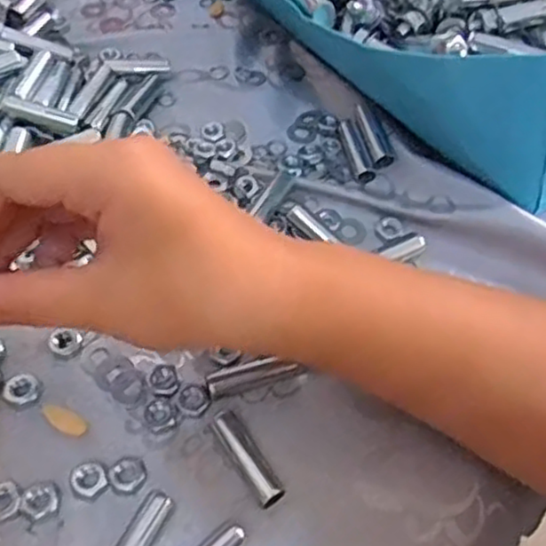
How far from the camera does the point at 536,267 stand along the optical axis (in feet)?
1.083

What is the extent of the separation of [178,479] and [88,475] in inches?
1.37

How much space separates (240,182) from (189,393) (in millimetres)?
114

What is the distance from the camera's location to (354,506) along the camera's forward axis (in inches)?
10.94

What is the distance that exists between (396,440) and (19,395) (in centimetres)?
15.7

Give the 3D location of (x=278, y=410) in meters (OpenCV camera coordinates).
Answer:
(0.003, 0.057, 0.299)

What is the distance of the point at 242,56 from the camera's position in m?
0.420

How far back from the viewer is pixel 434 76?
0.303 m

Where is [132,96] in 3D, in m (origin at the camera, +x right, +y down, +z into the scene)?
(-0.078, -0.098, 0.378)

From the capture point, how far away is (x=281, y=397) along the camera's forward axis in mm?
302

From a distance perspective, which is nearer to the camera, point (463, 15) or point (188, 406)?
point (188, 406)

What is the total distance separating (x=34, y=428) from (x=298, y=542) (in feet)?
0.375

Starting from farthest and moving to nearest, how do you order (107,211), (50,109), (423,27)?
(50,109)
(423,27)
(107,211)

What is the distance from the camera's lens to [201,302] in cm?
22.8

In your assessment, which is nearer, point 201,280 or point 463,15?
point 201,280

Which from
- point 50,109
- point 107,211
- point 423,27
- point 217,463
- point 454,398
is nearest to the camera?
point 107,211

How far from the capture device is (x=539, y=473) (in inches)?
10.46

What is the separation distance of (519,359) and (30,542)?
7.48 inches

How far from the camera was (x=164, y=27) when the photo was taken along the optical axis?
17.16 inches

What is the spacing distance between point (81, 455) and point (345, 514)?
0.348ft

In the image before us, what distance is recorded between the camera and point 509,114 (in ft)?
1.015

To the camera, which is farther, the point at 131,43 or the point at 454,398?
the point at 131,43

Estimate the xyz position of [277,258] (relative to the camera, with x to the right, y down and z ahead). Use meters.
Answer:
(0.002, -0.005, 0.237)
